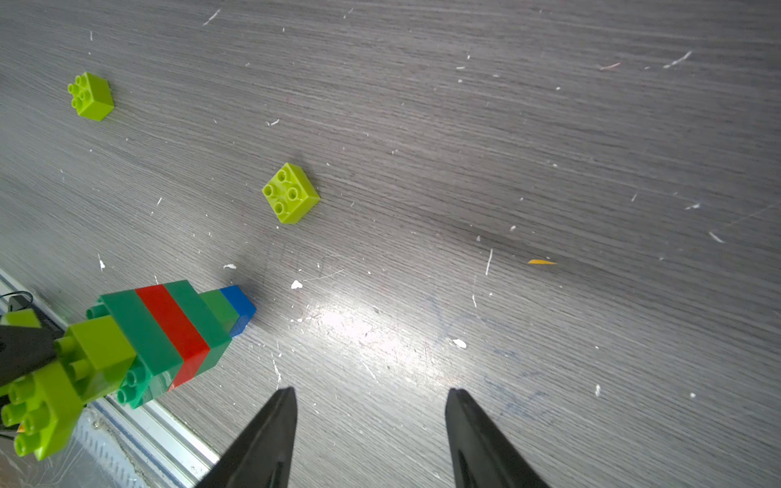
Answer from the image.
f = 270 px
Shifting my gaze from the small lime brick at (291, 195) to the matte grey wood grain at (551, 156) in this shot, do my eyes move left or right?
right

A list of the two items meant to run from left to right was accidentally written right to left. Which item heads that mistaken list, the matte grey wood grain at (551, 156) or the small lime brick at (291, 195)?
the matte grey wood grain

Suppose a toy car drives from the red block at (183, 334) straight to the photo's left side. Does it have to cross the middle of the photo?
no

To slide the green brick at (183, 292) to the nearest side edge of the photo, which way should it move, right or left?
left

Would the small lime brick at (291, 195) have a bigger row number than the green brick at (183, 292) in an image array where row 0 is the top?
no

